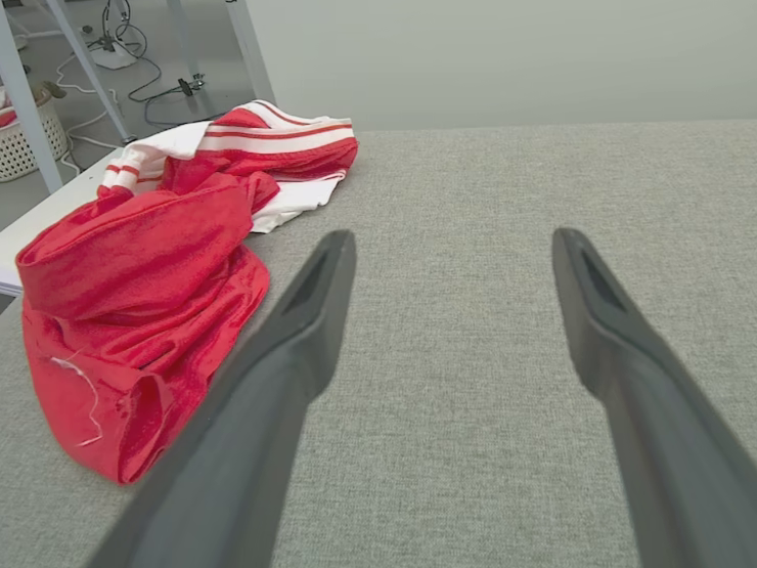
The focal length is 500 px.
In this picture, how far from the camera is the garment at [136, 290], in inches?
approximately 10.2 in
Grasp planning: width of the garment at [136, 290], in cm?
approximately 10.8 cm
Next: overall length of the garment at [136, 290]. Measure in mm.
approximately 238 mm
